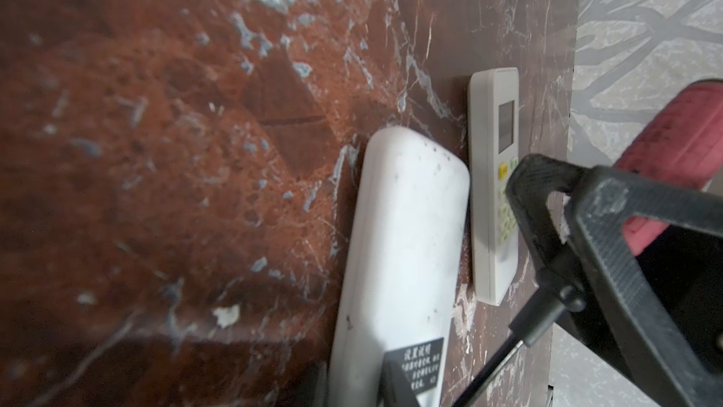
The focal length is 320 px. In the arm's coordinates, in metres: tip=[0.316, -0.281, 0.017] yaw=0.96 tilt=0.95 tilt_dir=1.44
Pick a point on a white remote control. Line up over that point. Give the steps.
White remote control: pixel (493, 84)
Going straight down, the gripper lands at: (351, 382)
Offset right in the image ~ 0.103 m
Offset up in the image ~ 0.099 m
Image right, in the arm's axes = (cos(yaw), sin(yaw)) = (cos(0.96), sin(0.96)) = (0.574, 0.819)
Image up, in the arm's axes = (-sin(yaw), cos(yaw)) = (-0.819, 0.574)
Move = offset right * image right + offset up * image up = 0.103 * (0.574, 0.819) + 0.099 * (-0.819, 0.574) = (-0.022, 0.141) m
Goal = tip + move = (0.316, -0.281) + (-0.022, 0.141) = (0.294, -0.140) m
Distance to move = sqrt((-0.022)**2 + 0.141**2) = 0.143 m
Already lined up (within 0.02 m)? 0.143 >= 0.02, so no
